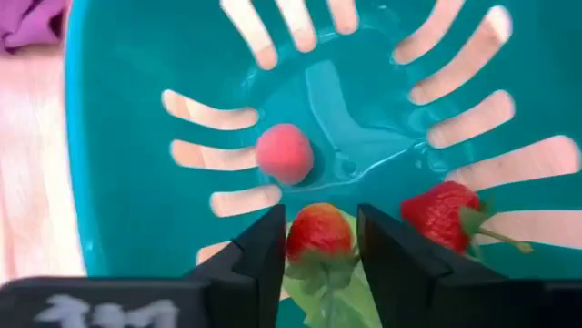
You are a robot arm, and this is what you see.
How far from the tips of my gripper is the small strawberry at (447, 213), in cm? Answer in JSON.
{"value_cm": 6.0}

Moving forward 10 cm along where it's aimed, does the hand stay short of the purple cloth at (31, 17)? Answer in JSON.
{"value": true}

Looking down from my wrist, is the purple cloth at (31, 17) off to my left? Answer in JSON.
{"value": true}

